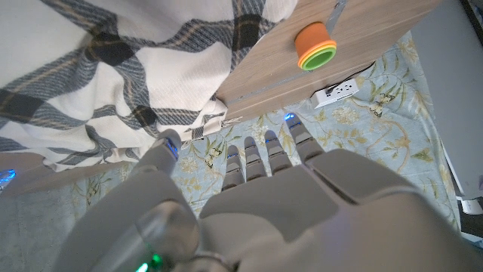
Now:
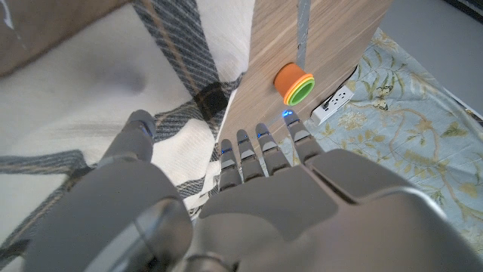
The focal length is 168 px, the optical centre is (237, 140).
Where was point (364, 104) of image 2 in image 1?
[363, 104]
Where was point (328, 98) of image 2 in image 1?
[334, 85]
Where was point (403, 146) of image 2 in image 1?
[377, 153]
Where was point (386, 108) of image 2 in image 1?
[379, 115]
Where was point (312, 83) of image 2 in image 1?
[332, 52]
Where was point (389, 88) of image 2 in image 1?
[391, 97]
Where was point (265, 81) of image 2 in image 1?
[288, 31]
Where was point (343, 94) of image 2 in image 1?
[349, 87]
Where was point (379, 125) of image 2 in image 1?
[366, 128]
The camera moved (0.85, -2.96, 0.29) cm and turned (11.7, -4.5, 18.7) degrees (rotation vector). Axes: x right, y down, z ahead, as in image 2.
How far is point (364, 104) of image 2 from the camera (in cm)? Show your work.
Match in image 1: (363, 104)
Lens distortion: small
Corrected for the turn = (363, 104) rotated by (-11.7, 4.5, -18.7) degrees = (365, 96)
Disparity in y = 96 − 104 = -8 px, too small to triangulate
Depth ≈ 63.0 cm
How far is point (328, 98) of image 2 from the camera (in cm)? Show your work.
Match in image 1: (334, 85)
Lens distortion: small, but non-square pixels can throw off triangulation
Depth ≈ 60.5 cm
